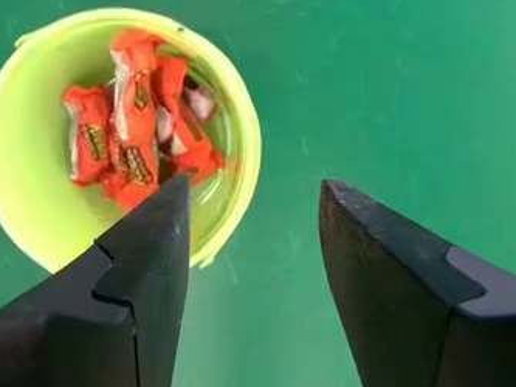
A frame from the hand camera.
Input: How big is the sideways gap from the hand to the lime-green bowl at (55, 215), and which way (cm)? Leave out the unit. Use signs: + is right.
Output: -11.0
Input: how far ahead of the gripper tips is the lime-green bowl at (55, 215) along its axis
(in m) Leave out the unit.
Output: 0.170
